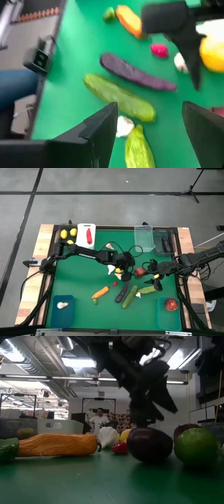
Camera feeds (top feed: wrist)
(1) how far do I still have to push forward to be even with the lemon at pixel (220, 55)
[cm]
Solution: 15.6 cm
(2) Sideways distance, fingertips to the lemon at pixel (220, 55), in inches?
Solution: right: 5.3 in
